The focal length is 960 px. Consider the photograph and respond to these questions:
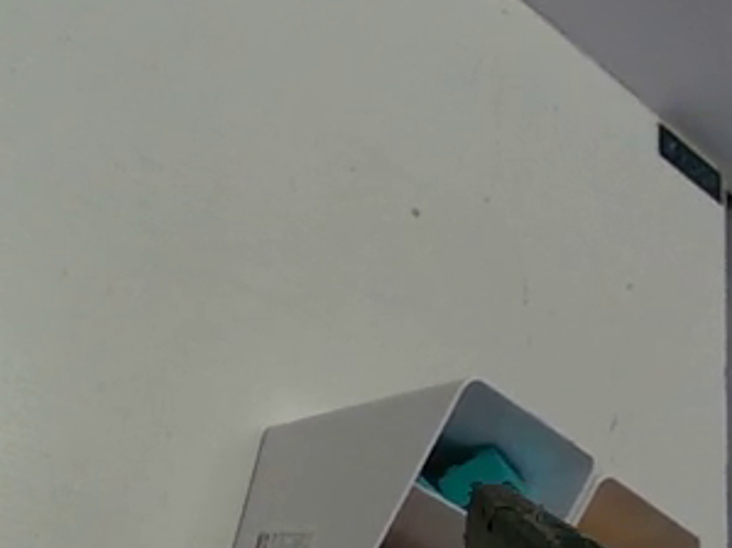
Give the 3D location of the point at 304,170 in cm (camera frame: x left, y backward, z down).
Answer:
(3.6, -56.1, -5.8)

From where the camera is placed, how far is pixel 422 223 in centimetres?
62.2

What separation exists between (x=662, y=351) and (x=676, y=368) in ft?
0.075

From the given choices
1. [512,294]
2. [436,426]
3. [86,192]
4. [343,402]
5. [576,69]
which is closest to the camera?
[436,426]

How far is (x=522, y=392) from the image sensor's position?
65.5 cm

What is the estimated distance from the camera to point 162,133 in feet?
1.622

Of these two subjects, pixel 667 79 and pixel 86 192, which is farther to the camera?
pixel 667 79

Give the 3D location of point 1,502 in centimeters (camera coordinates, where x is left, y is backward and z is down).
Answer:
(15.4, -38.3, 9.6)

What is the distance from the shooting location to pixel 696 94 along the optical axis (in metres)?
0.850

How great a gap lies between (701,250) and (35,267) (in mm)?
630

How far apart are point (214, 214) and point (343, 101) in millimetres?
133

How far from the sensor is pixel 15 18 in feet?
1.474

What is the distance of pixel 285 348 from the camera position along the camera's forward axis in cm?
51.7

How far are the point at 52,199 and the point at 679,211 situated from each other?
1.935 ft

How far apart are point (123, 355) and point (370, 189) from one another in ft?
0.692

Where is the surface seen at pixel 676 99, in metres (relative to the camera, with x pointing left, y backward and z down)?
(-0.253, -0.858, -0.141)

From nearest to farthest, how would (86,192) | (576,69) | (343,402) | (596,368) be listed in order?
(86,192), (343,402), (596,368), (576,69)

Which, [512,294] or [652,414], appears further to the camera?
[652,414]

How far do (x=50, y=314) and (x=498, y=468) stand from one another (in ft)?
0.717

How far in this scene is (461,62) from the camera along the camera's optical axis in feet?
2.268

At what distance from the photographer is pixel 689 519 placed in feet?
2.513

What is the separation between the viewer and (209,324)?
1.592 feet

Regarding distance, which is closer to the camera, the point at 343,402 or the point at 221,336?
the point at 221,336
